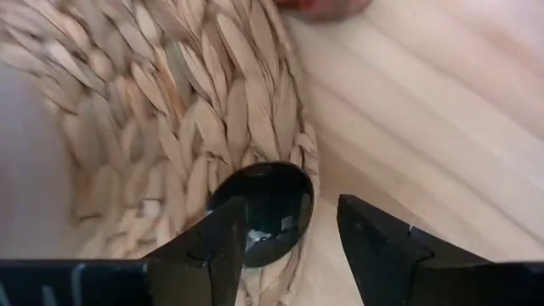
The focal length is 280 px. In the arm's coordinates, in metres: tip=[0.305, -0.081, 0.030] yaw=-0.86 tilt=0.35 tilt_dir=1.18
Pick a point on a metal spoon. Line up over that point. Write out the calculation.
Metal spoon: at (265, 212)
Spot straight below the gripper: (299, 192)
Error right in the picture: about -0.016 m
Error up in the picture: about -0.009 m
Picture right, in the arm's axes = (cos(yaw), sin(yaw)) = (cos(-0.86), sin(-0.86)) = (0.652, -0.758)
Picture up, in the arm's axes = (-sin(yaw), cos(yaw)) = (0.758, 0.652)
Move = error right * picture right + error up * picture up = -0.016 * (0.652, -0.758) + (-0.009) * (0.758, 0.652) = (-0.017, 0.006) m
New position = tip + move = (0.305, -0.081) + (-0.017, 0.006) = (0.288, -0.075) m
Length of the move = sqrt((-0.017)^2 + 0.006^2) = 0.018 m
Lined up before the move (within 0.02 m)? 0.018 < 0.02, so yes
